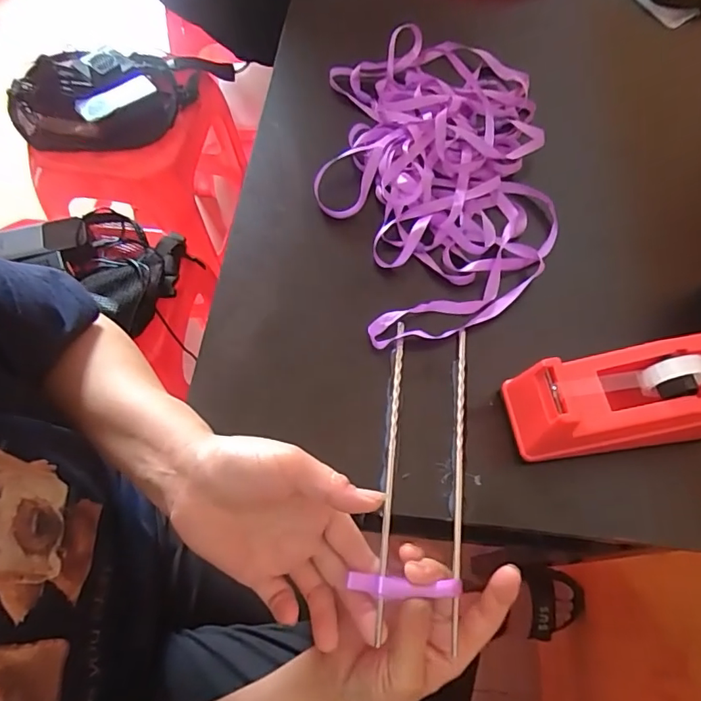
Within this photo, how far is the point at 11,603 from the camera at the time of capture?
0.264m

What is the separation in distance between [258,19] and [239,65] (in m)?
0.144

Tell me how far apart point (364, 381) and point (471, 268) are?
0.436 ft

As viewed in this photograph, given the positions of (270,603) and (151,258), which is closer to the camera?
(270,603)

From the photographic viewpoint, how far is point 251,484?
29.4 centimetres

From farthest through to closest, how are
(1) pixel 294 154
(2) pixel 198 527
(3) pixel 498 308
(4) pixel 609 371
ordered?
(1) pixel 294 154 → (3) pixel 498 308 → (4) pixel 609 371 → (2) pixel 198 527

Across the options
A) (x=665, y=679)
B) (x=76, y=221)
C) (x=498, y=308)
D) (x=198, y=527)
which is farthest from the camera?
(x=76, y=221)

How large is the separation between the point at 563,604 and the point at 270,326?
0.717 meters

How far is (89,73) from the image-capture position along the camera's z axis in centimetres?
91.3

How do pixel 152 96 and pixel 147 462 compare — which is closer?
pixel 147 462

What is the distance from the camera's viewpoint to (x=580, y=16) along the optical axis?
0.687 m

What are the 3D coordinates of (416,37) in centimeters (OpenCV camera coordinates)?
(7.0, -33.3, 54.4)

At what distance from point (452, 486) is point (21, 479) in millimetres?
269

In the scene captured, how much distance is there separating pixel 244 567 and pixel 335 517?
64 millimetres

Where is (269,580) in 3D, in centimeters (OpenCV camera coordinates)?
(-5.2, 14.8, 32.9)

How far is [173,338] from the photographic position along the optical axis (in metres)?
0.738

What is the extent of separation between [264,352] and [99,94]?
779 mm

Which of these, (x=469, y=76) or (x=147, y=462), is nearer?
(x=147, y=462)

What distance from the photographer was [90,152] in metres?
0.911

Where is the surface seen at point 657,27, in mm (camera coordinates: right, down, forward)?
(374, -394, 624)

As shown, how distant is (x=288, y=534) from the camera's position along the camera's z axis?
325 millimetres

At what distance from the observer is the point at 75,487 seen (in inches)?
13.03

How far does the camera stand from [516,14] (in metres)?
0.708
